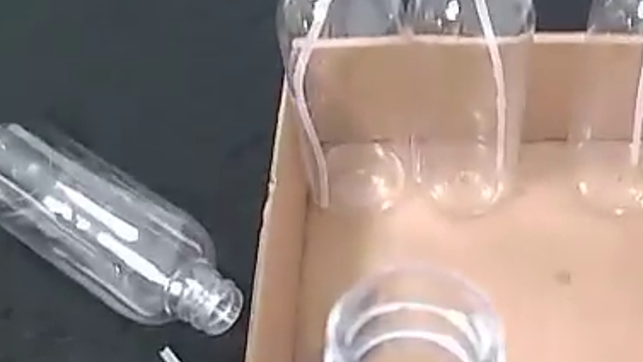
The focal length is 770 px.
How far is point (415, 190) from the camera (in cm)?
28.9
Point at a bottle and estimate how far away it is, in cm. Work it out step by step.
Location: (133, 248)
Edge pixels: (75, 279), (138, 184)
Span in pixels = √((138 - 75)² + (279 - 184)²) = 114 px
Actual span ≈ 4.1 cm
Depth = focal length × actual span / span in pixels = 770 × 4.1 / 114 = 27.7 cm
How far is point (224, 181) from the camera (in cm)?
29.8
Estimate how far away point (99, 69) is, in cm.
32.6
